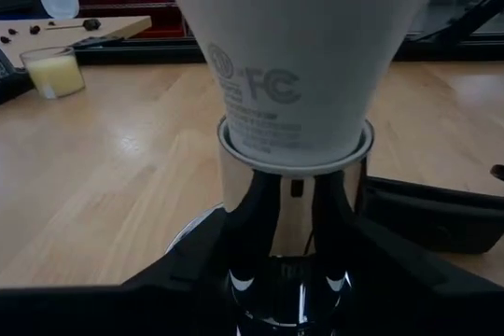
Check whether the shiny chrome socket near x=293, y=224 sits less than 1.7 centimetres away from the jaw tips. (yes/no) No
